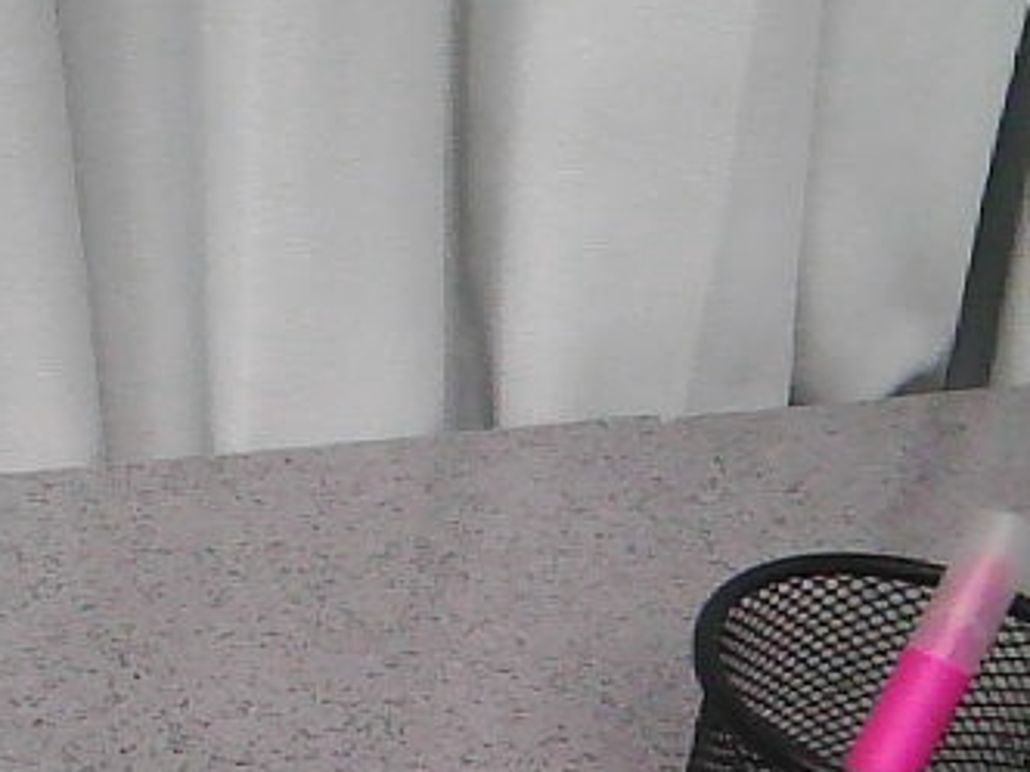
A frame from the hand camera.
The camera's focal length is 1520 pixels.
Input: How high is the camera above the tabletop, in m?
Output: Approximately 0.271 m
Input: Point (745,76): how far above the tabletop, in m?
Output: Approximately 0.137 m
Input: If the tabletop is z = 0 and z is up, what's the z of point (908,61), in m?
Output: Approximately 0.131 m
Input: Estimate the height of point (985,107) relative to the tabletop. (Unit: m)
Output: Approximately 0.113 m
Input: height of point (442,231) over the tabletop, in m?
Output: Approximately 0.077 m
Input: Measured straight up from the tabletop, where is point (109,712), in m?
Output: Approximately 0.000 m
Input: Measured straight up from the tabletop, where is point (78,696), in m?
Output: Approximately 0.000 m
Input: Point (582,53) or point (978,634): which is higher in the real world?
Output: Point (582,53)
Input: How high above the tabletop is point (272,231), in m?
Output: Approximately 0.085 m
